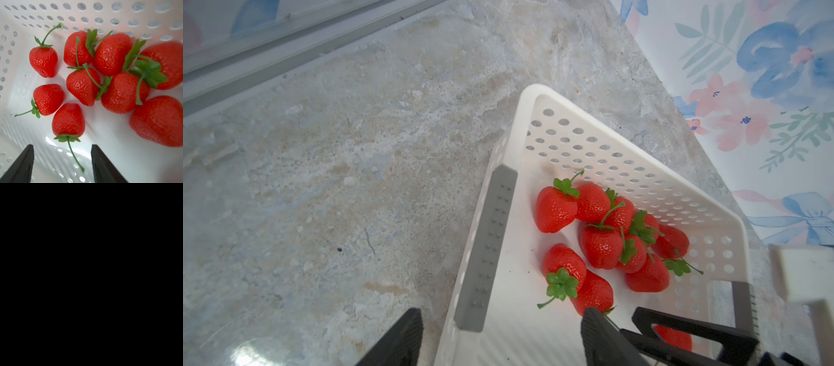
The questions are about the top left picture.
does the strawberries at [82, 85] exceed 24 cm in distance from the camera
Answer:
nope
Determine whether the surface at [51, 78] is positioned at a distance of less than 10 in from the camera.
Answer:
yep
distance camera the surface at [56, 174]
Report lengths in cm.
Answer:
14.2 cm
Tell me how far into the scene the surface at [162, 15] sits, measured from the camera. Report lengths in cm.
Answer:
9.6 cm
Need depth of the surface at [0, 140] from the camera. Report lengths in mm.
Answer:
146 mm
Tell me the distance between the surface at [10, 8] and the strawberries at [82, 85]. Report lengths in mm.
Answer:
139 mm
